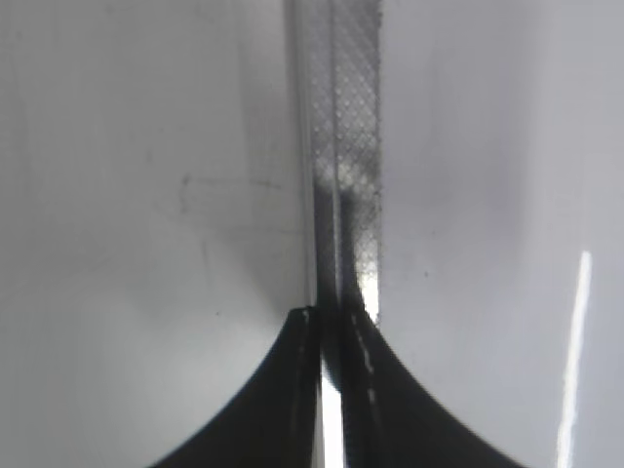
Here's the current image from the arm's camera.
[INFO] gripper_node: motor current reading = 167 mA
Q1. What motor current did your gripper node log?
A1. The logged motor current was 167 mA.

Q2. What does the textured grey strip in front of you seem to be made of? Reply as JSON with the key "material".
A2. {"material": "unclear, possibly metal or plastic"}

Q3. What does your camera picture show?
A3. It shows a blurry close-up of dark gripper fingers meeting at a long, narrow strip with a textured grey section, against a smooth, pale grey surface.

Q4. The point at column 575, row 370 nearer to the lens than the point at column 301, row 374?
A4. no

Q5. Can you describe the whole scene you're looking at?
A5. My dark gripper fingers come in from the bottom of the view and meet at a long, narrow strip that has a textured grey section. Behind it is a smooth, pale grey surface with a few faint marks, and a bright white streak runs down the right side. The whole view is rather blurry.

